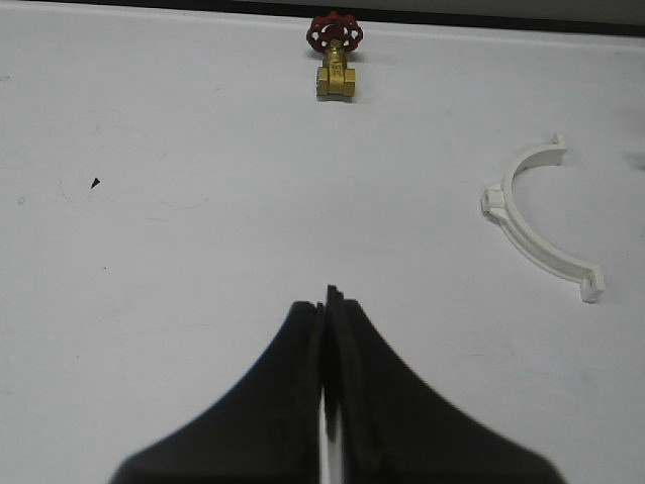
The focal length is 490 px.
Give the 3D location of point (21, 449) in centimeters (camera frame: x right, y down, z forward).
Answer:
(-16.5, 11.3, 27.9)

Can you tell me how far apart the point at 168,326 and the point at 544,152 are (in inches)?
12.89

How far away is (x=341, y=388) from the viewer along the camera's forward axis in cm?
8.9

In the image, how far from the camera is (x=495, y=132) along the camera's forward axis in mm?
443

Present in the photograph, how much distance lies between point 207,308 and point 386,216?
5.92 inches

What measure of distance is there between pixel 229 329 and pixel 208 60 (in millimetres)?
273

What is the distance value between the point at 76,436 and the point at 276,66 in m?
0.344

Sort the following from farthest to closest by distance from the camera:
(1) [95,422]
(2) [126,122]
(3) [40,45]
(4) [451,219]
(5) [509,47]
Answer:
(5) [509,47] → (3) [40,45] → (2) [126,122] → (4) [451,219] → (1) [95,422]

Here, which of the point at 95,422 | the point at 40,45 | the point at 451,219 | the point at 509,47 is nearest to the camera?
the point at 95,422

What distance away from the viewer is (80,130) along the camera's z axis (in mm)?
404

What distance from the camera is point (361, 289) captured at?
0.348m

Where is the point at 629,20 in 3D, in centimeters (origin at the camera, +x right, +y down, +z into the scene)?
(34.3, -24.7, 54.6)

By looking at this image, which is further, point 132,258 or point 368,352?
point 132,258

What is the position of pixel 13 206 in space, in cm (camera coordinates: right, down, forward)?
(-22.3, -2.6, 36.0)

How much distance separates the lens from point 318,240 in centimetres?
36.6

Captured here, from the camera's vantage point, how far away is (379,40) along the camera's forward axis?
0.502 meters

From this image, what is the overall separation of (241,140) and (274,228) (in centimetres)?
9.3

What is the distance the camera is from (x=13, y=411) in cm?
28.8

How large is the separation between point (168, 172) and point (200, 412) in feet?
0.614

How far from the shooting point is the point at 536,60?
50.3cm

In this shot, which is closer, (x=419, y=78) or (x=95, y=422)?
(x=95, y=422)

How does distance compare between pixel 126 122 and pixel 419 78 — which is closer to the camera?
pixel 126 122

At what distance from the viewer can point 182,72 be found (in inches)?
17.83
